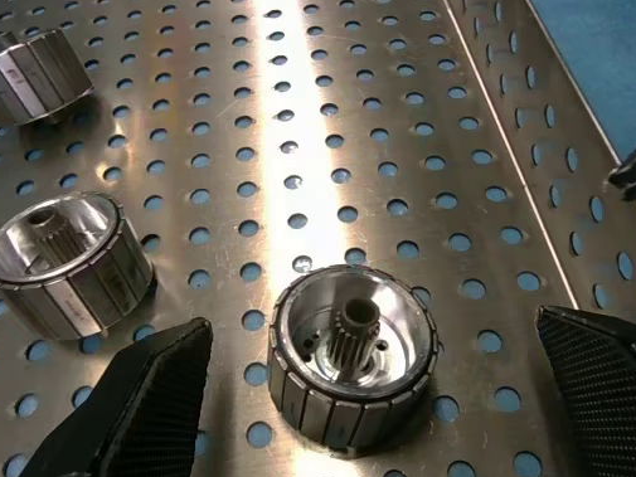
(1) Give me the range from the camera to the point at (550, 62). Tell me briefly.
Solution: The depth of the point at (550, 62) is 134 millimeters.
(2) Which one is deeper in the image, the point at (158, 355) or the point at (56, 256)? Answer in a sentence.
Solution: Of the point at (56, 256) and the point at (158, 355), the camera is farther from the point at (56, 256).
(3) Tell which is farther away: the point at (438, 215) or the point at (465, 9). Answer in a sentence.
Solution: Of the point at (438, 215) and the point at (465, 9), the more distant from the viewpoint is the point at (465, 9).
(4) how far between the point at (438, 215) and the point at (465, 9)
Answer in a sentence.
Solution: Measured in 3D, the distance from the point at (438, 215) to the point at (465, 9) is 90 millimeters.
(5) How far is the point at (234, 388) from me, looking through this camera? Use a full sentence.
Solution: The camera's distance to the point at (234, 388) comes out to 116 millimeters.
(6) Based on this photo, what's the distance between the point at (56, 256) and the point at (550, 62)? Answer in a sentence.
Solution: A straight line from the point at (56, 256) to the point at (550, 62) would be 136 millimeters long.
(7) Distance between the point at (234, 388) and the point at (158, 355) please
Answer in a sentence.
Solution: Going straight from the point at (234, 388) to the point at (158, 355) covers 41 millimeters.
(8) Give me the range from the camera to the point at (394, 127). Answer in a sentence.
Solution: Seen from the camera, the point at (394, 127) lies at a depth of 160 millimeters.
